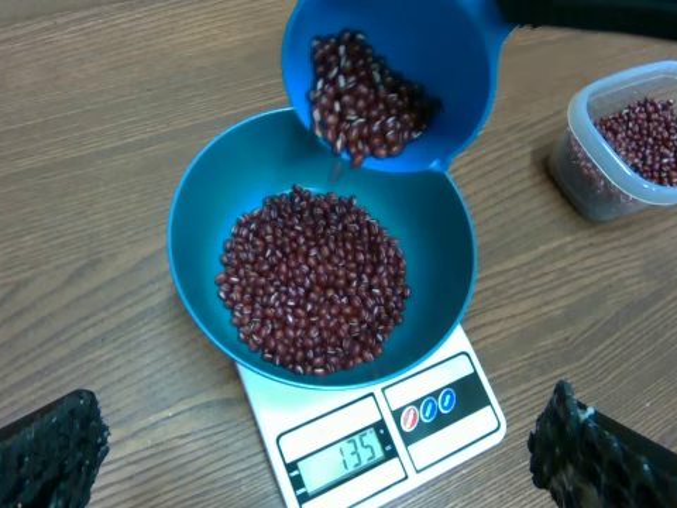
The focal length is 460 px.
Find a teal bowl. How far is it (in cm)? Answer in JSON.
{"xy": [193, 242], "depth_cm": 26.3}
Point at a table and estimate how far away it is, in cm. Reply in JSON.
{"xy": [17, 168], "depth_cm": 34.5}
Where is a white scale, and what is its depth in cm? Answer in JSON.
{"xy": [442, 402], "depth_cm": 30.0}
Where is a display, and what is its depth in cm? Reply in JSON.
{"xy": [349, 452], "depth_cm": 28.0}
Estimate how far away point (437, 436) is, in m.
0.29
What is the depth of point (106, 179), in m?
0.35
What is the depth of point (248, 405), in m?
0.30
